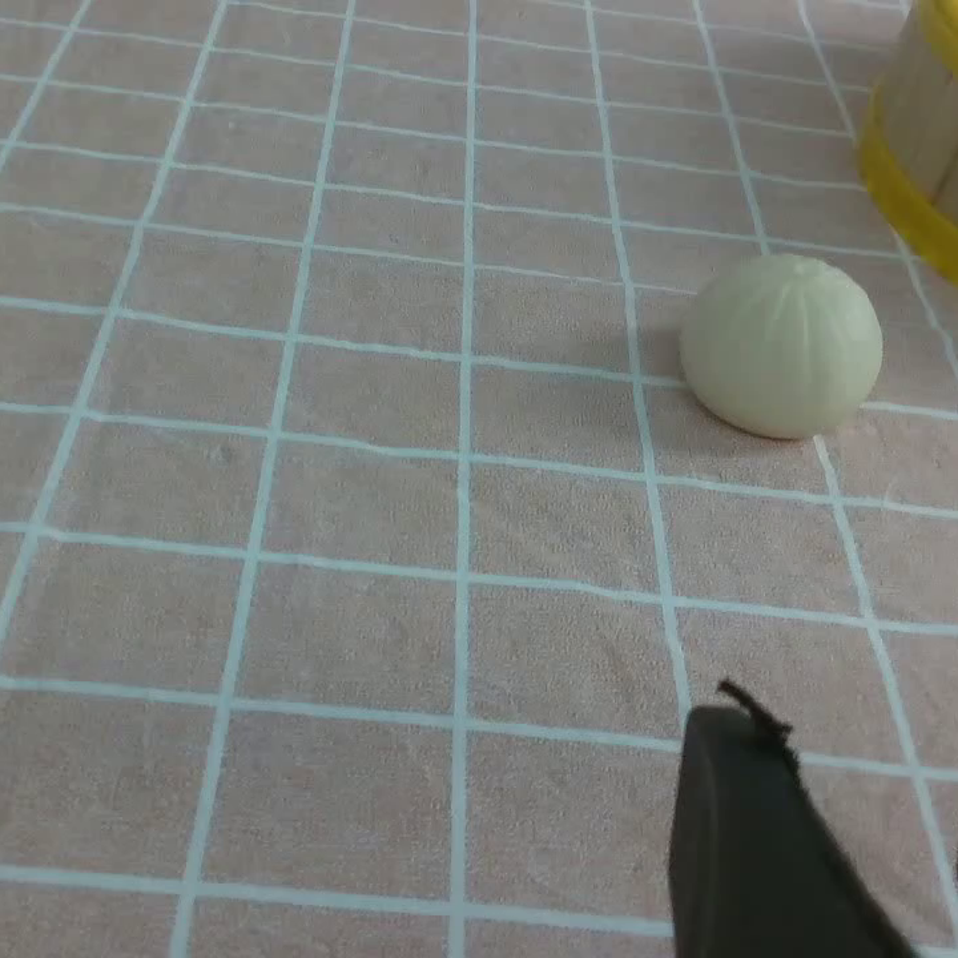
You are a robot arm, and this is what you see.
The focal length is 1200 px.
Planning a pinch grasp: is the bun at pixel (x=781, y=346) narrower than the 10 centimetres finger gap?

Yes

